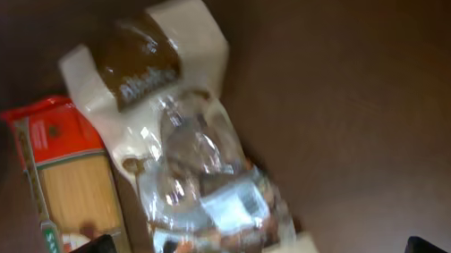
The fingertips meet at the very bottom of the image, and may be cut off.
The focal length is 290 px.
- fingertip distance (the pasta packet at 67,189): 25 cm
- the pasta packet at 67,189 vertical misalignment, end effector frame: 8 cm down
